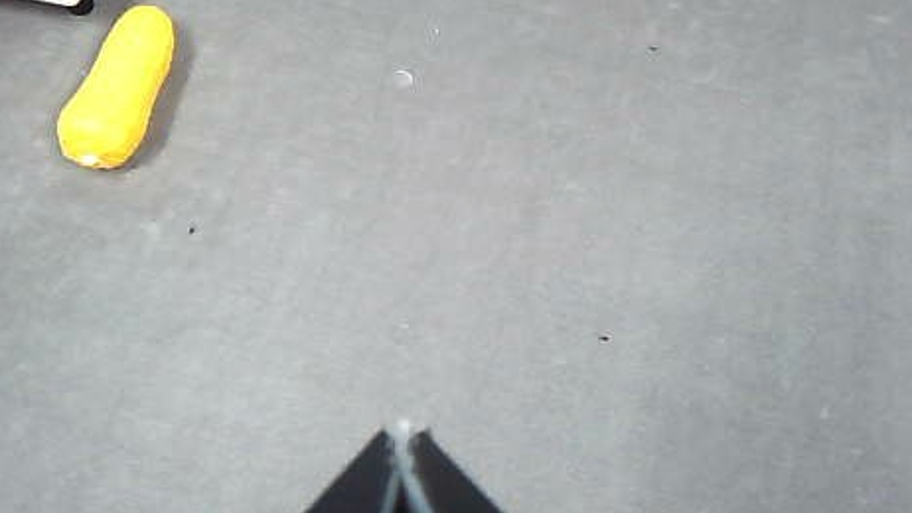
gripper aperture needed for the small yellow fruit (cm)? It's about 4.1 centimetres across.
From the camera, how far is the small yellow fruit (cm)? The small yellow fruit sits about 51.5 centimetres away.
